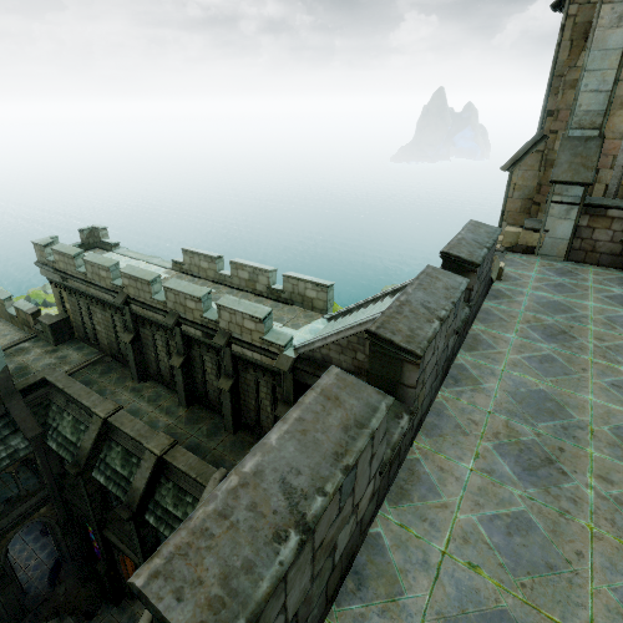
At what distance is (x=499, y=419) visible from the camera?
5995 millimetres

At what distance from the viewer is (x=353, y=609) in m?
3.81

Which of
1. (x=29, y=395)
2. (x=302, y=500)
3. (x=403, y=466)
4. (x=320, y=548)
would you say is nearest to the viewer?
(x=302, y=500)

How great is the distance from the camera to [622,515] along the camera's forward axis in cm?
476

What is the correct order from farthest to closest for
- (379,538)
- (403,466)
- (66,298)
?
(66,298)
(403,466)
(379,538)

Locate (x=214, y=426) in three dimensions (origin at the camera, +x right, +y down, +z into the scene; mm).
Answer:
(-4288, 4954, 17552)

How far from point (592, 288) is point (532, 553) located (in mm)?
7777

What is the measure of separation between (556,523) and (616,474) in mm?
1255

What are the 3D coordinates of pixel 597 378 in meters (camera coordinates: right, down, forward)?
(4.58, 1.04, 6.90)

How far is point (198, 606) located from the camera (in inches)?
88.0

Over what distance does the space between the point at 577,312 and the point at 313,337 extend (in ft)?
27.1

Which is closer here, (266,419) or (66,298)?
(266,419)

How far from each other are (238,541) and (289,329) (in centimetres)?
1324

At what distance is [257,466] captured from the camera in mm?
2979

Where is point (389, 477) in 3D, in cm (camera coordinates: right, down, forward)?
(85, 185, 472)

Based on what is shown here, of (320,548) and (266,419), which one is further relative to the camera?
(266,419)

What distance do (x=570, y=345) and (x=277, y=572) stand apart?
23.8 feet

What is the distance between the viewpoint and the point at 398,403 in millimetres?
4976

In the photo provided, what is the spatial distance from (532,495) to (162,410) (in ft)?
54.3

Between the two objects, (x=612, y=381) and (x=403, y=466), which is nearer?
(x=403, y=466)

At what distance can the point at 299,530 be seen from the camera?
2674mm

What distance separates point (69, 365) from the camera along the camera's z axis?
20.9m

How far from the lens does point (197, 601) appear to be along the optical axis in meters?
2.25
